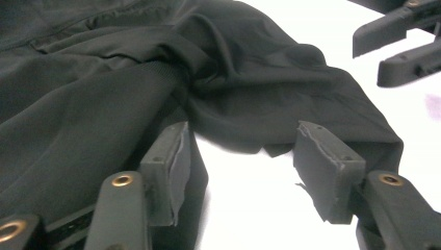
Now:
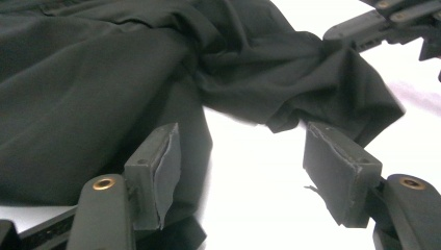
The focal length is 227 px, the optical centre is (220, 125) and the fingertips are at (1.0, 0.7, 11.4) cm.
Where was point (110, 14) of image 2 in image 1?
[98, 48]
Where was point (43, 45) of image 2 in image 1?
[32, 86]
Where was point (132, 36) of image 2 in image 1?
[119, 74]
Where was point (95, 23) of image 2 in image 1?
[83, 59]
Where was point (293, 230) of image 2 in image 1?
out of view
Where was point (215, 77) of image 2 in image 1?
[208, 102]
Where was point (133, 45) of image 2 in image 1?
[120, 83]
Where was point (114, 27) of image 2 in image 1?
[102, 63]
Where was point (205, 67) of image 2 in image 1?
[197, 92]
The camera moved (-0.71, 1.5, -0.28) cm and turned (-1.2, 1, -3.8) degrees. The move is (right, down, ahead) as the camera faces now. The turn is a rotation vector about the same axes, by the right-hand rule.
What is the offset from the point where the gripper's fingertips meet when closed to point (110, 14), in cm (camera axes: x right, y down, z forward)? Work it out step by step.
Match in image 1: (98, 48)
Lens distortion: small
Corrected for the turn = (98, 48) rotated by (1.2, -1, 3.8) degrees = (98, 34)
Shift in y = 34 − 14 = 20 px
Pixels from centre = 34 − 125 = -91 px
Depth = (focal length × move down − pixels from centre × move ahead) / shift = (227 × 1.5 − (-91) × (-0.28)) / 20 = (340.5 − 25.48) / 20 = 315.02 / 20 = 15.8 cm
Right of the camera ≈ -7.7 cm
Down from the camera ≈ -7.8 cm
Offset = (right, down, depth) − fingertips = (-7.7, -7.8, 15.8) − (1.0, 0.7, 11.4) = (-8.7, -8.5, 4.4) cm
Is that point where the fingertips would close? no
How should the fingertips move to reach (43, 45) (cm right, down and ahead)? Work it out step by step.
Match in image 1: (32, 86)
Lens distortion: small
Corrected for the turn = (32, 86) rotated by (1.2, -1, 3.8) degrees = (28, 68)
Shift in y = 68 − 45 = 23 px
Pixels from centre = 68 − 125 = -57 px
Depth = (focal length × move down − pixels from centre × move ahead) / shift = (227 × 1.5 − (-57) × (-0.28)) / 23 = (340.5 − 15.96) / 23 = 324.54 / 23 = 14.1 cm
Right of the camera ≈ -11.2 cm
Down from the camera ≈ -5.0 cm
Offset = (right, down, depth) − fingertips = (-11.2, -5.0, 14.1) − (1.0, 0.7, 11.4) = (-12.2, -5.7, 2.7) cm
Is that point where the fingertips would close? no
